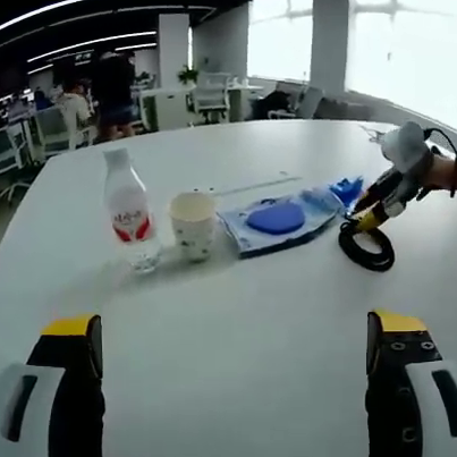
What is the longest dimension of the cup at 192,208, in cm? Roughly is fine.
10
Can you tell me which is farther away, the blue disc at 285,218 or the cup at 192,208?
blue disc
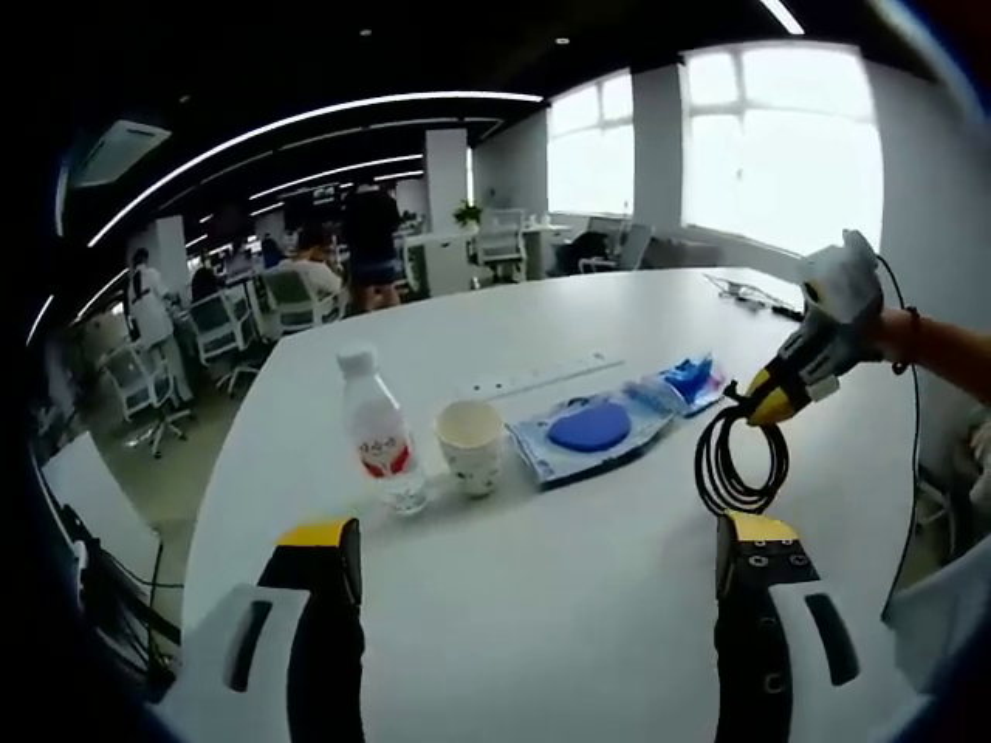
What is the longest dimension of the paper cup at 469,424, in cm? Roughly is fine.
9
